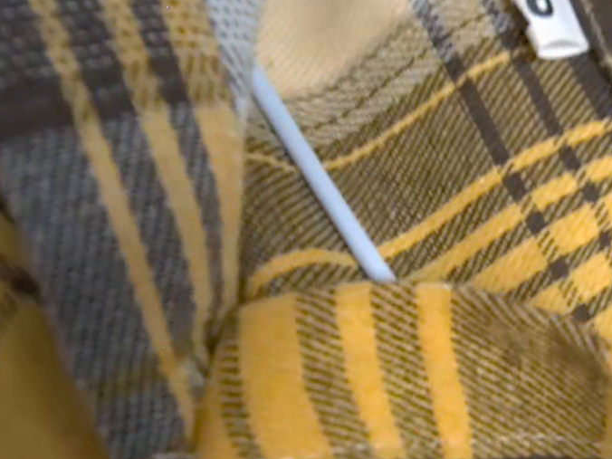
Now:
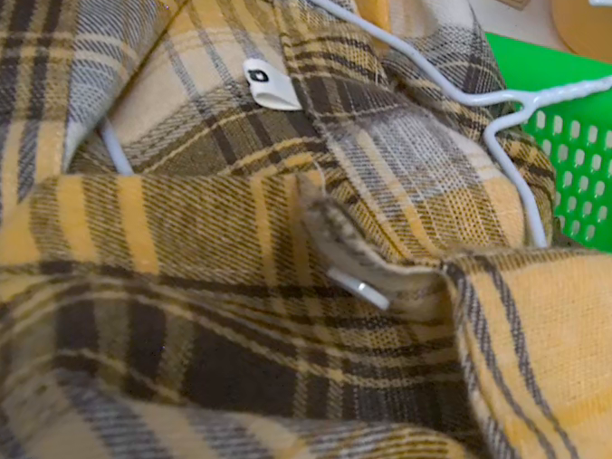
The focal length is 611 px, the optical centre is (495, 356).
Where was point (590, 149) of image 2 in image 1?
out of view
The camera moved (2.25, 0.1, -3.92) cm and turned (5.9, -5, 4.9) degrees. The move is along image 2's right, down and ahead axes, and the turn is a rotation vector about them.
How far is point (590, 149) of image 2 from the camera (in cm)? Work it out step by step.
Same point in image 1: out of view, so can't triangulate
Depth by eye ≈ 24.6 cm
